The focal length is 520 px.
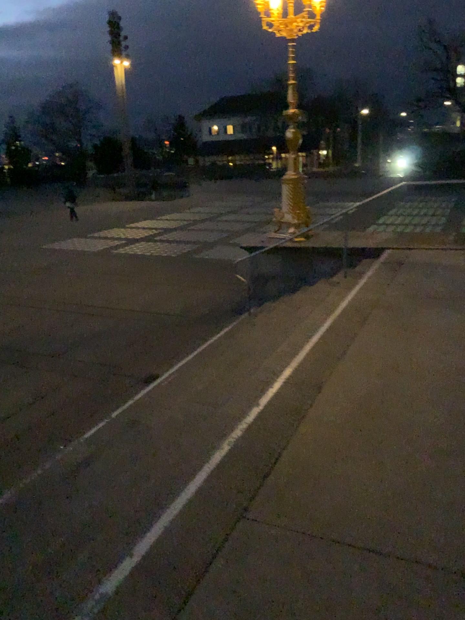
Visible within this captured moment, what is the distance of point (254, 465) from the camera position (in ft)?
8.46

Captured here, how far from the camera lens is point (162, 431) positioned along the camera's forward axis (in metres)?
3.59

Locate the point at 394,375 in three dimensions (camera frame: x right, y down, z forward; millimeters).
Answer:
(1089, 481, 3441)

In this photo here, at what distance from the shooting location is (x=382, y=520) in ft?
7.03

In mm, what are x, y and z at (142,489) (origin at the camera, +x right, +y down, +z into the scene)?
(-469, 984, 2730)

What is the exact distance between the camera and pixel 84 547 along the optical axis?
91.0 inches

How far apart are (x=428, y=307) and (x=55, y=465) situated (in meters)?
3.45

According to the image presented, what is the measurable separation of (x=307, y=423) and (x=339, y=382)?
58 cm

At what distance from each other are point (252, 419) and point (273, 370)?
868mm

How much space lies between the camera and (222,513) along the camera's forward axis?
7.39ft

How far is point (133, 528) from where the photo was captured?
91.0 inches

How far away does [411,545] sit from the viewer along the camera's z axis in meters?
2.01

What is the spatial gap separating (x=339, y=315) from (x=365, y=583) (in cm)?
309

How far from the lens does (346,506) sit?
224 cm

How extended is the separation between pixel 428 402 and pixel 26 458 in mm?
3542

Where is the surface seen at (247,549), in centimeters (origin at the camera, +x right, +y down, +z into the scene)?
(6, 97, 204)

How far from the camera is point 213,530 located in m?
2.15
